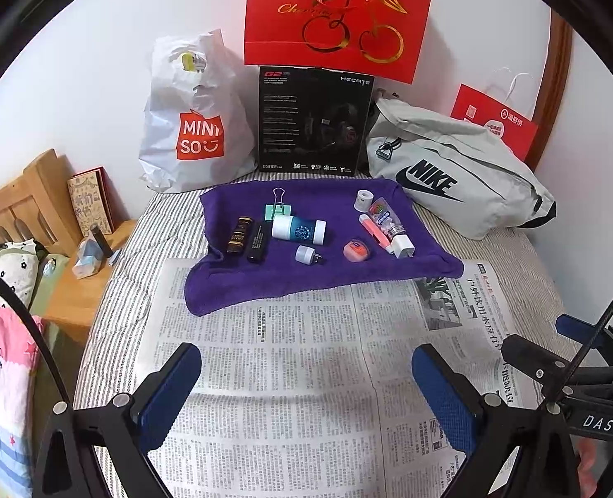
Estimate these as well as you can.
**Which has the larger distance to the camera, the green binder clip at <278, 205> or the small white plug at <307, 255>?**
green binder clip

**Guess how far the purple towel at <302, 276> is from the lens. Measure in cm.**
30.7

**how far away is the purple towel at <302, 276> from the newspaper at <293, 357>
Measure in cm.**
9.9

